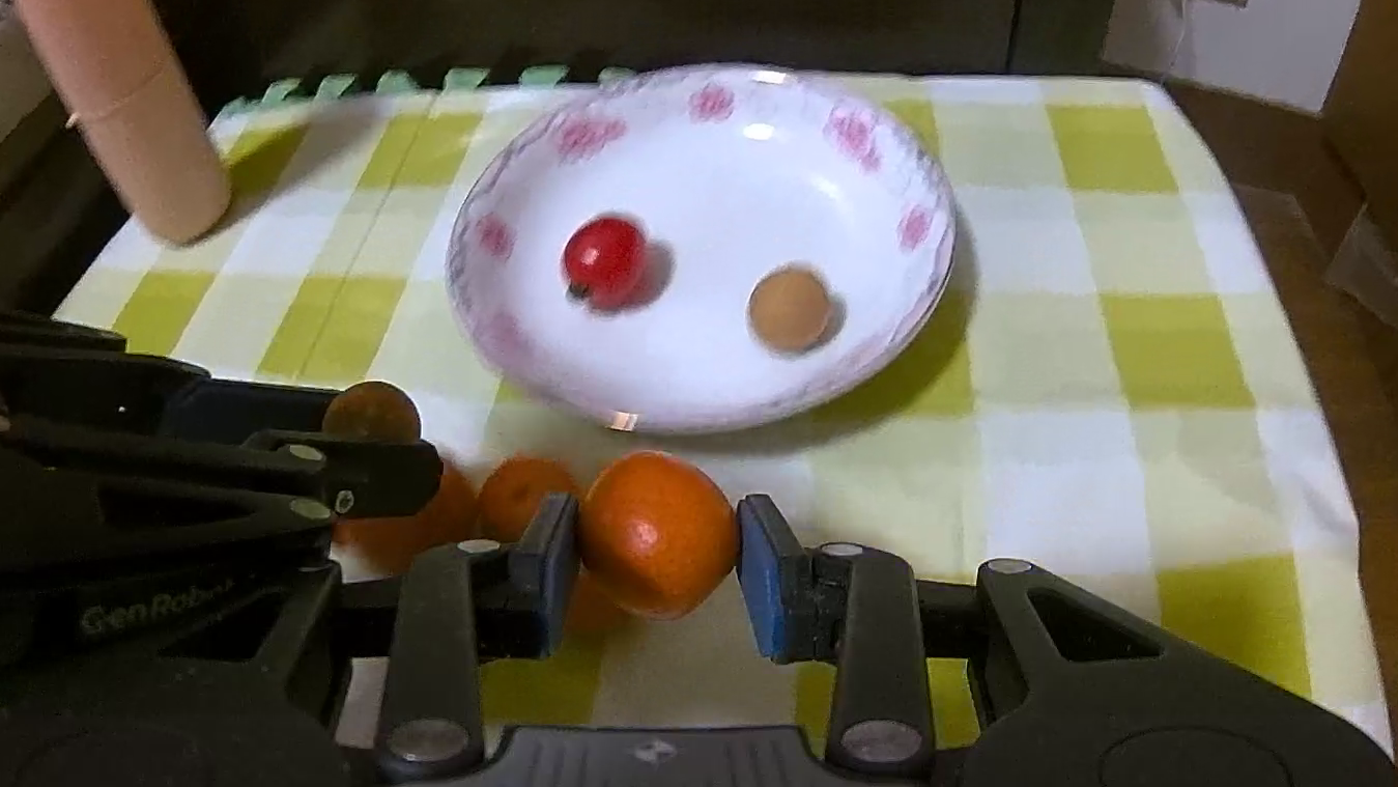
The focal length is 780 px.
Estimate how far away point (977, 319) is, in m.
0.266
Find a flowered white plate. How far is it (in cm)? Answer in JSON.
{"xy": [747, 171], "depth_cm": 31.9}
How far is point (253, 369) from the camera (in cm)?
29.6
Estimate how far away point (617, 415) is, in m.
0.227
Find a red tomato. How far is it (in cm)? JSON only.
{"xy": [603, 260], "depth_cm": 27.1}
